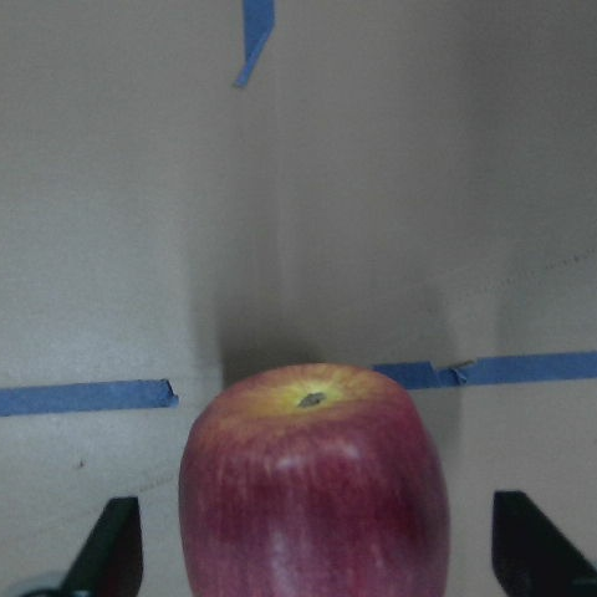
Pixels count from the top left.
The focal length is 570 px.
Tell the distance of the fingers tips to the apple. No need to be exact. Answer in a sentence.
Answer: The gap is 0.03 meters.
